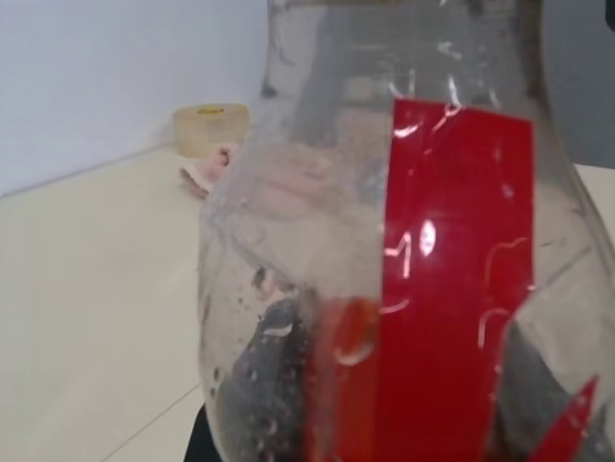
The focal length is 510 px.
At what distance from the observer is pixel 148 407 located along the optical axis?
25.9cm

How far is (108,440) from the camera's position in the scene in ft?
0.792

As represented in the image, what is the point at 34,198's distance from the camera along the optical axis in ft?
1.826

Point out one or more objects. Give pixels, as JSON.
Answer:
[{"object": "bottle", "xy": [417, 285]}]

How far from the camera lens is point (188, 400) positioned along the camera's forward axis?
261 mm

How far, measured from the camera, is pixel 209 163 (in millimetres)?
545
